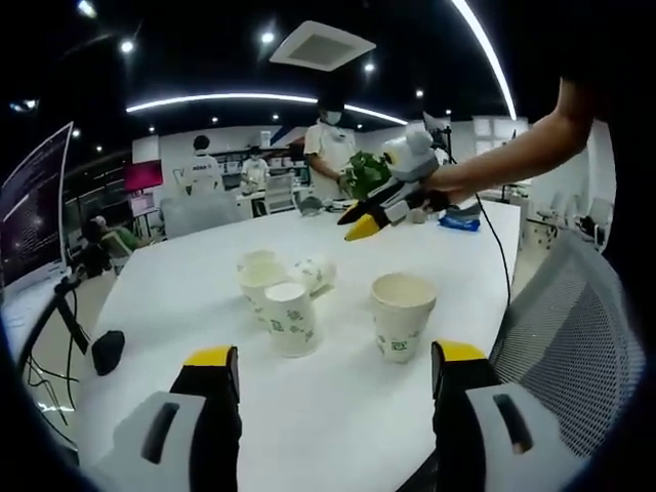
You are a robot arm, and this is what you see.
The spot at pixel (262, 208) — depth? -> about 315.0cm
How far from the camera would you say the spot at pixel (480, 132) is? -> about 407.7cm
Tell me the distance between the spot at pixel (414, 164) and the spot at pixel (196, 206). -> about 110.5cm
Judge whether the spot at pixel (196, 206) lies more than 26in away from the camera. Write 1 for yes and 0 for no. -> 1
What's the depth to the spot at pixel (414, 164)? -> about 28.5cm
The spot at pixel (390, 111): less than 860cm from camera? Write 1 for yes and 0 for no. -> 1
